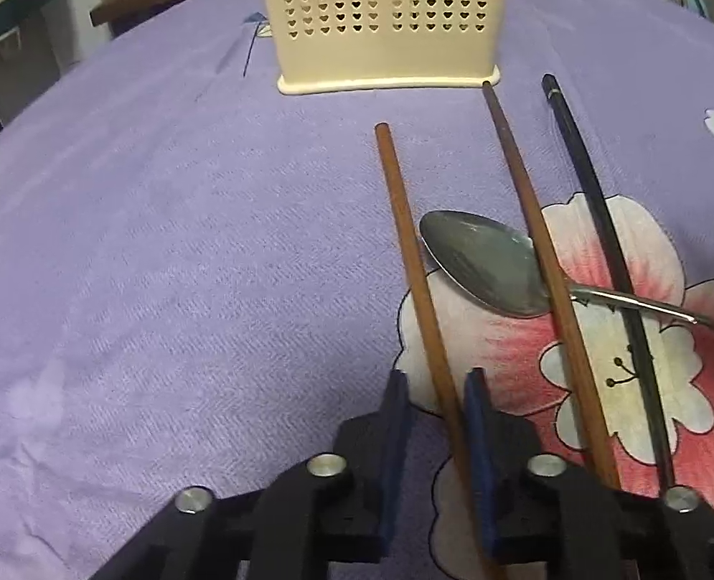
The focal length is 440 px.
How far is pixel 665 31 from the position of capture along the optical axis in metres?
0.29

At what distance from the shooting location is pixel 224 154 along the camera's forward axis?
212 mm

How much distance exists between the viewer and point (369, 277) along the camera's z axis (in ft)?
0.52

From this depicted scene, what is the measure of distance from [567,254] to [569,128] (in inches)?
3.28

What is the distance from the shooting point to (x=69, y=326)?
0.522ft

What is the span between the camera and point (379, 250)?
164 millimetres

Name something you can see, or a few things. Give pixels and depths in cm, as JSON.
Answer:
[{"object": "metal spoon", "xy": [480, 260], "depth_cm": 14.5}, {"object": "purple flowered tablecloth", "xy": [150, 256], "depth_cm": 17.6}, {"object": "black chopstick", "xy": [588, 177], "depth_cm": 17.2}, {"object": "brown chopstick", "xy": [408, 235], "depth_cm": 16.2}]

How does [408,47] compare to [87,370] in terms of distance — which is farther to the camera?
[408,47]

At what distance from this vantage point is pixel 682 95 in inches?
8.61

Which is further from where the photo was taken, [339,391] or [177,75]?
[177,75]

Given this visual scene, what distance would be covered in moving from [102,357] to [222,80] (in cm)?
19.9

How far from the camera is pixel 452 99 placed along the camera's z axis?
0.22 metres

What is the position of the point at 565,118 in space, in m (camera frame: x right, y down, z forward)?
(0.106, -0.090, 0.198)

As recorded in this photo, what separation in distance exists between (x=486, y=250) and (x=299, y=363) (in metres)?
0.07

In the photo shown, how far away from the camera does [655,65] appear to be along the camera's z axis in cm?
24.3

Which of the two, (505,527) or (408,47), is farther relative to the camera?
(408,47)

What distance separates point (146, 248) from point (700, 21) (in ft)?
1.84

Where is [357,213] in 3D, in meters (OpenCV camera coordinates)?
(0.000, -0.031, 0.177)
